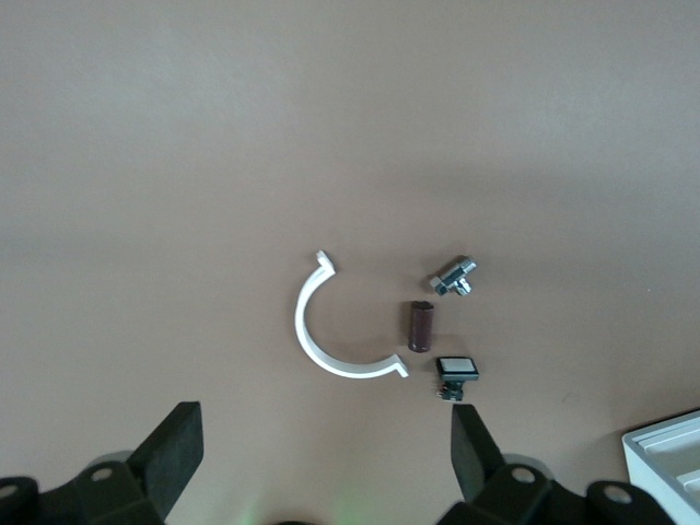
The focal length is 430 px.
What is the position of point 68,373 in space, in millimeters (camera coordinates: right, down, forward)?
(-380, 142, 561)

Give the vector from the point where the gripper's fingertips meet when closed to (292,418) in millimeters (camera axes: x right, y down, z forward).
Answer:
(-76, 151, 432)

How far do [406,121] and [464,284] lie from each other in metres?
0.208

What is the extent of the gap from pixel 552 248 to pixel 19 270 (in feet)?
2.175

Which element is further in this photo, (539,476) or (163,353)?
(163,353)

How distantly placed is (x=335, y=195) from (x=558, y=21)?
0.307 m

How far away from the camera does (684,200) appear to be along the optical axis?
524 mm

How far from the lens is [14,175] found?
480mm

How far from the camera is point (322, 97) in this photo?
46.8 cm

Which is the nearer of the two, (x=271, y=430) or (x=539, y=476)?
(x=539, y=476)

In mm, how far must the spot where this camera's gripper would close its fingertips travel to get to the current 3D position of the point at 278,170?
378

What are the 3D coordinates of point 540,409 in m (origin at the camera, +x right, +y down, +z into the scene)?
(0.271, 0.206, 0.610)

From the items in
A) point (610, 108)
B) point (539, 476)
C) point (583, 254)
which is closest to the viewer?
point (539, 476)

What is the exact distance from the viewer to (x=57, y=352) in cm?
55.0

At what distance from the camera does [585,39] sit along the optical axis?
462 mm

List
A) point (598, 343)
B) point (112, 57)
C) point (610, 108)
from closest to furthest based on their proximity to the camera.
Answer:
1. point (112, 57)
2. point (610, 108)
3. point (598, 343)

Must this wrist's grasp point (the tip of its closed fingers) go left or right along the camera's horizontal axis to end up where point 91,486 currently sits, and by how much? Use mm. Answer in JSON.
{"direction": "left", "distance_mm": 52}

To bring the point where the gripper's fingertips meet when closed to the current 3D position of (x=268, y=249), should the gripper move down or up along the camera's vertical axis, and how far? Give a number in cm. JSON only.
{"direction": "up", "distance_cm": 8.3}

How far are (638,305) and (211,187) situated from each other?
57.2 cm

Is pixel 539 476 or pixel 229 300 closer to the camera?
pixel 539 476

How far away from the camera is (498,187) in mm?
508

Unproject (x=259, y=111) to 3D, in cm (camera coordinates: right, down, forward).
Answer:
(-10.4, -17.4, 47.0)

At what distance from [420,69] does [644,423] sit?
601 mm

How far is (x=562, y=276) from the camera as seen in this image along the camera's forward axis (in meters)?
0.548

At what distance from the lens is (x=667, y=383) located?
60.7cm

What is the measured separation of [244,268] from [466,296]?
0.285 metres

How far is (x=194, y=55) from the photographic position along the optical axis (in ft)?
1.474
